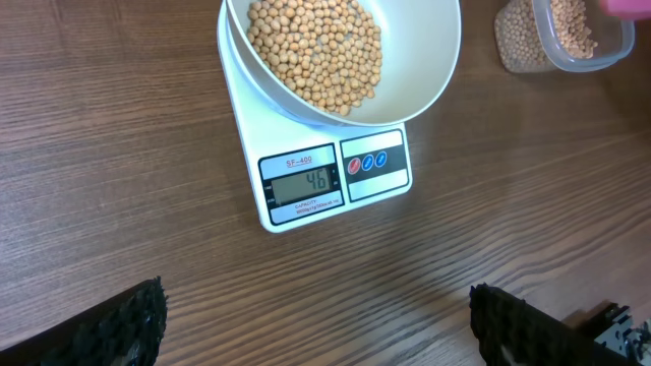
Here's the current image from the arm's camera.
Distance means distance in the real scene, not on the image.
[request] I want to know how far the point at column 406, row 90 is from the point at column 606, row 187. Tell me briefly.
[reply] Around 41.5cm.
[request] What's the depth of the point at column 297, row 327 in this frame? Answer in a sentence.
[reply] The camera is 28.0cm from the point at column 297, row 327.
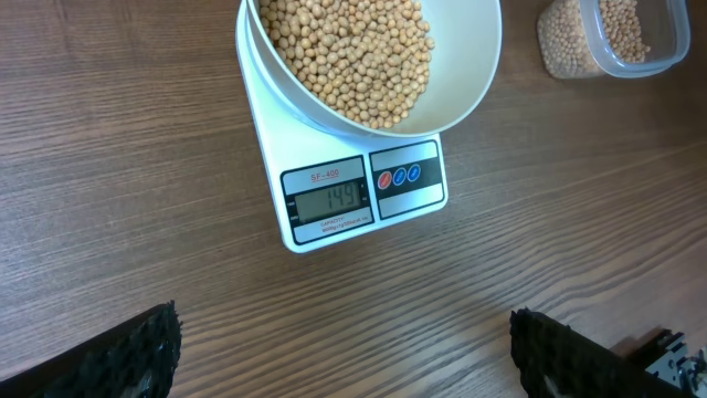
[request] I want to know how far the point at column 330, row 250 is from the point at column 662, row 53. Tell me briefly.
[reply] Around 43.3cm.
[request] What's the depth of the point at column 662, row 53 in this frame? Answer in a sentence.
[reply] The camera is 39.9cm from the point at column 662, row 53.
